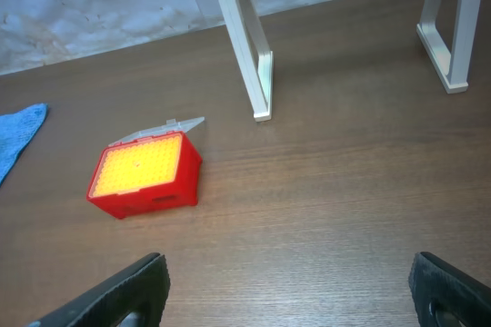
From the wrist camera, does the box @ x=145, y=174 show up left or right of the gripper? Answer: left
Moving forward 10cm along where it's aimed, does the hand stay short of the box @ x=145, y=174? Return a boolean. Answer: true
